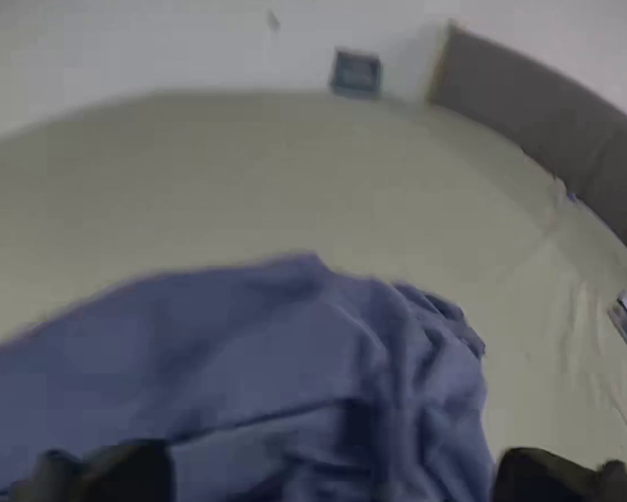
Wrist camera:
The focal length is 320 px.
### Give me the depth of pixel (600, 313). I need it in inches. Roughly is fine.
12 in, roughly.

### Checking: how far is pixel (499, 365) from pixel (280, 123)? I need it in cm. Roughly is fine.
That's roughly 47 cm.

